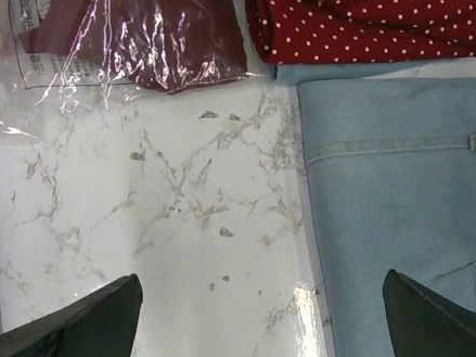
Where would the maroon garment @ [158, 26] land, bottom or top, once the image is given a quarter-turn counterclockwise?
Bottom
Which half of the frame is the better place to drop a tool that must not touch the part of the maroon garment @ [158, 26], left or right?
Right
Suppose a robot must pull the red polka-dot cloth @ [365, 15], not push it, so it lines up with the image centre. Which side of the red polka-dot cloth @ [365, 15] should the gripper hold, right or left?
Left
